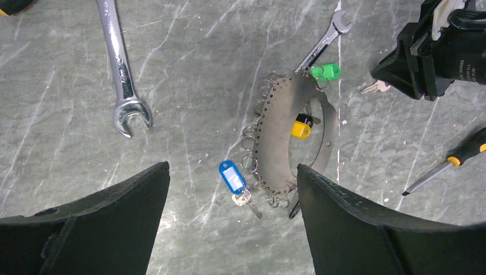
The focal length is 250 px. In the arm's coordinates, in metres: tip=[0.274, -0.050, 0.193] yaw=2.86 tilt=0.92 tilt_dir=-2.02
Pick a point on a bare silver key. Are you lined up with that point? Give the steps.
Bare silver key: pixel (380, 86)
Going straight down, the gripper lands at: (208, 153)
Error right in the picture ≈ 0.255 m
Error up in the picture ≈ 0.103 m
Picture right, in the arm's axes = (cos(yaw), sin(yaw)) = (cos(2.86), sin(2.86)) = (-0.961, 0.278)
Picture up, in the arm's axes = (-sin(yaw), cos(yaw)) = (-0.278, -0.961)
Move = error right × picture right + error up × picture up = 0.255 × (-0.961, 0.278) + 0.103 × (-0.278, -0.961) = (-0.274, -0.028) m
Target = tip + move = (0.274, -0.050) + (-0.274, -0.028) = (0.000, -0.078) m
Distance to move = √((-0.274)² + (-0.028)²) = 0.275 m
Lined up (within 0.02 m)? 0.275 ≥ 0.02, so no
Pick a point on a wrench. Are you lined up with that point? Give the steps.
Wrench: pixel (130, 107)
Going straight down, the gripper lands at: (208, 153)
Error right in the picture ≈ -0.096 m
Error up in the picture ≈ 0.056 m
Picture right, in the arm's axes = (cos(yaw), sin(yaw)) = (cos(2.86), sin(2.86)) = (-0.961, 0.278)
Picture up, in the arm's axes = (-sin(yaw), cos(yaw)) = (-0.278, -0.961)
Move = error right × picture right + error up × picture up = -0.096 × (-0.961, 0.278) + 0.056 × (-0.278, -0.961) = (0.077, -0.081) m
Target = tip + move = (0.274, -0.050) + (0.077, -0.081) = (0.351, -0.131) m
Distance to move = √(0.077² + (-0.081)²) = 0.112 m
Lined up (within 0.02 m)? 0.112 ≥ 0.02, so no
